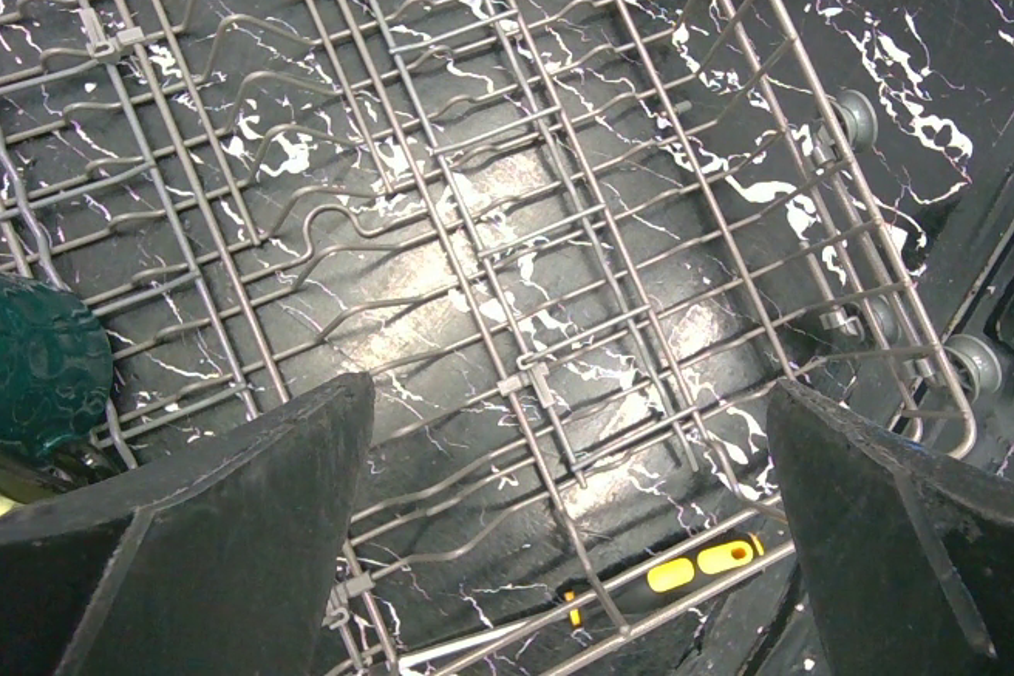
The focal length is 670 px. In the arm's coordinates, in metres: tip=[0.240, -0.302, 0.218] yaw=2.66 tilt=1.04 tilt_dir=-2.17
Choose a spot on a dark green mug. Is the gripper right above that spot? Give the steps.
Dark green mug: at (23, 351)
Going straight down, the gripper lands at: (496, 403)
Error right in the picture ≈ -0.176 m
Error up in the picture ≈ 0.017 m
Picture right, in the arm's axes = (cos(yaw), sin(yaw)) = (cos(2.66), sin(2.66)) = (-0.886, 0.463)
Picture up, in the arm's axes = (-sin(yaw), cos(yaw)) = (-0.463, -0.886)
Move = error right * picture right + error up * picture up = -0.176 * (-0.886, 0.463) + 0.017 * (-0.463, -0.886) = (0.148, -0.097) m
New position = tip + move = (0.240, -0.302) + (0.148, -0.097) = (0.388, -0.399) m
Length of the move = sqrt(0.148^2 + (-0.097)^2) = 0.177 m
Lined up (within 0.02 m)? 0.177 >= 0.02, so no
